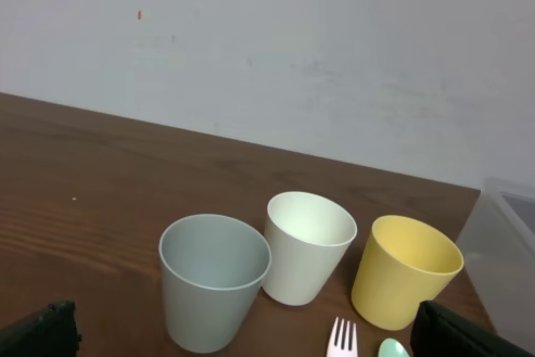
claw tip to the cup at column 395, row 267 distance ... 221 mm
claw tip to the container at column 521, row 242 distance ... 339 mm
